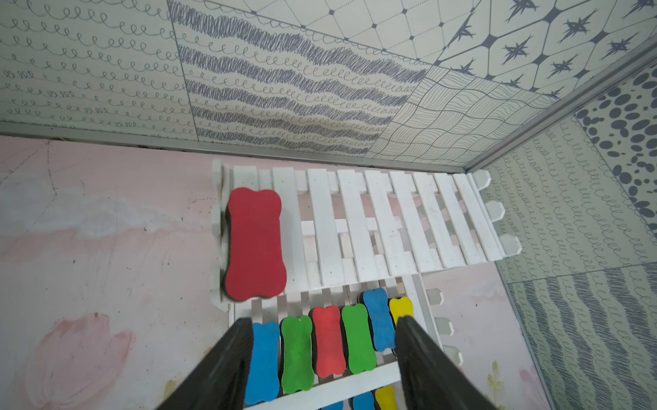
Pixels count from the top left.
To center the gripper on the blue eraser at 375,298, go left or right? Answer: For the blue eraser at 375,298, it's right.
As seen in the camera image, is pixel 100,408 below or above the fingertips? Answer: In the camera image, pixel 100,408 is below the fingertips.
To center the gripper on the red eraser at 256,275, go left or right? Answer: For the red eraser at 256,275, it's left.
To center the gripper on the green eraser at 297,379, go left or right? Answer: For the green eraser at 297,379, it's left.
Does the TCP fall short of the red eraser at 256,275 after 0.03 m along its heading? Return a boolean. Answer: True
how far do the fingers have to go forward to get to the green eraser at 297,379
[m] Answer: Estimated 0.081 m.
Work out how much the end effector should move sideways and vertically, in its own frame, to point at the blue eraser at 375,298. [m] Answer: Move the gripper 0.071 m right and 0.171 m down.
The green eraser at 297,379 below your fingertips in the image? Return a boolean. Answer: True.
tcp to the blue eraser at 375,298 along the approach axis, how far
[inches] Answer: Around 6.5 in to go.
